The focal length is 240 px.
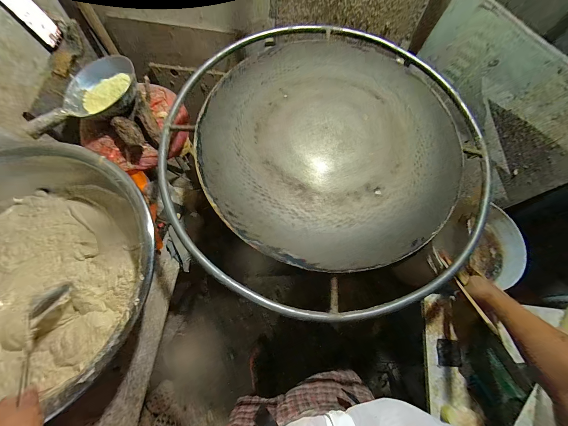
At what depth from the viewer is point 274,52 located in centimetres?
67.5

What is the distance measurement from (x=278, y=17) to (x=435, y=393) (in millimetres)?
1202

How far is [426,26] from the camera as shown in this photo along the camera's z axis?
82.2cm

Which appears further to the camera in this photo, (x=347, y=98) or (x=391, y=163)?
(x=347, y=98)

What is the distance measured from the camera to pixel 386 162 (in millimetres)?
579

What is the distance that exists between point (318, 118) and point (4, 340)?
0.90 m

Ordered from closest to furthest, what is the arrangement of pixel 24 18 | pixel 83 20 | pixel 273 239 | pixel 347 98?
1. pixel 273 239
2. pixel 347 98
3. pixel 24 18
4. pixel 83 20

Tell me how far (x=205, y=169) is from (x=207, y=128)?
111mm

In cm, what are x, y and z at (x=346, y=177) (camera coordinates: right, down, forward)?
(14.3, -8.2, 55.2)

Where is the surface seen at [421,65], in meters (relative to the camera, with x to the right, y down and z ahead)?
(0.437, -0.468, 0.765)

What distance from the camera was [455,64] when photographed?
0.79 metres

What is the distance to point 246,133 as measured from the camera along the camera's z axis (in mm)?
584

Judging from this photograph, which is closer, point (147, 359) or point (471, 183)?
point (147, 359)

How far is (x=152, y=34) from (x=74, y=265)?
894mm

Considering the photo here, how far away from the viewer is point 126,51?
0.96 m

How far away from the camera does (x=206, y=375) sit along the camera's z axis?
3.793 feet

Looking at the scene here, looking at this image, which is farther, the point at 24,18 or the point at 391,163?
the point at 24,18

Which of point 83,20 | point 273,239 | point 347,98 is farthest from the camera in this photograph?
point 83,20

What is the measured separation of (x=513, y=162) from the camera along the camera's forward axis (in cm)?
76.3

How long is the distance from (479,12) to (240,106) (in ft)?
2.44

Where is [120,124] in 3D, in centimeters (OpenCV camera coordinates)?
(-46.3, -25.1, 68.2)

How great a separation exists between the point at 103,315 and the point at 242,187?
0.46 metres

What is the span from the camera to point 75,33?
85.2 cm
